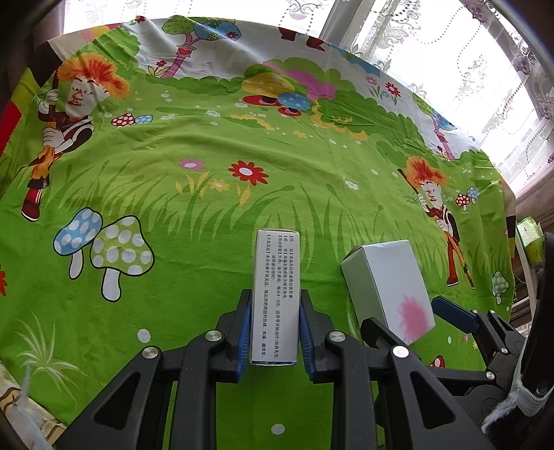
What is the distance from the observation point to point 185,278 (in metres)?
0.142

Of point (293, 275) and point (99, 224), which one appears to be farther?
point (99, 224)

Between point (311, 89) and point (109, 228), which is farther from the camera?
point (311, 89)

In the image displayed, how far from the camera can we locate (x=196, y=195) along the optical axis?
17.8cm

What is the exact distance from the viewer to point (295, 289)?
0.108m

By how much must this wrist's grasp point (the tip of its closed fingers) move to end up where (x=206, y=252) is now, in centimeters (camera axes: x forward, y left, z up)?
(2.6, 5.0, 2.5)

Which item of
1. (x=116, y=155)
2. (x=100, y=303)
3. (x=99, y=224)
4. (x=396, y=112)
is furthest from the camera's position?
(x=396, y=112)

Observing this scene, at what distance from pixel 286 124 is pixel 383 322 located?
28.1 centimetres

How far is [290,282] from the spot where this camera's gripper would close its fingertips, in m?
0.027

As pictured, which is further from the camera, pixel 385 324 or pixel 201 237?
pixel 201 237

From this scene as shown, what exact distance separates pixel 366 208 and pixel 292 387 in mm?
201

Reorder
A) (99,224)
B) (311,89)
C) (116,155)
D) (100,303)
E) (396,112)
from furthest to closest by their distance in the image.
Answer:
(396,112) > (311,89) > (116,155) > (99,224) > (100,303)

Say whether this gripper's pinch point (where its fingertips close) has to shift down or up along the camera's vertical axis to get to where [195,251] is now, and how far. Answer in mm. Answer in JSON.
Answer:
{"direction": "up", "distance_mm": 26}

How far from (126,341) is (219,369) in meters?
0.091

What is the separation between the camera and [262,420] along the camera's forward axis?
106 millimetres

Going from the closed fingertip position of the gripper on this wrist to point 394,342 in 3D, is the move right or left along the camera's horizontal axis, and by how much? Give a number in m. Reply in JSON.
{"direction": "right", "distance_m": 0.065}

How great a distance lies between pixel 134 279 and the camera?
0.128 m

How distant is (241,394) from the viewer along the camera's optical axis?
0.370 ft

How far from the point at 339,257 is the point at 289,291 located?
9.6 cm

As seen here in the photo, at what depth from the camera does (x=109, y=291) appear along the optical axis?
0.383 feet

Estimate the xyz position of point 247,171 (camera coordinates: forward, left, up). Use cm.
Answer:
(21.0, 2.6, 6.9)

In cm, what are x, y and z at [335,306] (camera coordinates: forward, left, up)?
(16.3, -5.1, -5.5)

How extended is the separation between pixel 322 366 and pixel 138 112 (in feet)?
1.112

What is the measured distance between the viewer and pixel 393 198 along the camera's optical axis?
26.4cm

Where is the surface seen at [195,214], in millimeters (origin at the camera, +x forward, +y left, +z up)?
(168, 64, 21)

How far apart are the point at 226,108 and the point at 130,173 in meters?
0.175

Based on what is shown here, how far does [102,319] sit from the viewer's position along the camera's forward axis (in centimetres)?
10.6
